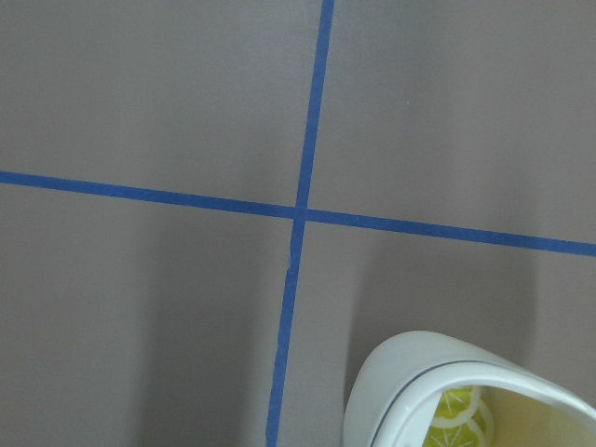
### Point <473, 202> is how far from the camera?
It's 35.6 centimetres away.

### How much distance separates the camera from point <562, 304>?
Maybe 34.9 centimetres.

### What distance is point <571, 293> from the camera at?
Close to 35.0 centimetres.

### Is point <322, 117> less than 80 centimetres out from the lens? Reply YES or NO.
YES

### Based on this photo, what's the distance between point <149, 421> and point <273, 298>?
Best guess: 14.2 centimetres.

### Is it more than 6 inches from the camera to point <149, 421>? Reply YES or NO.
YES

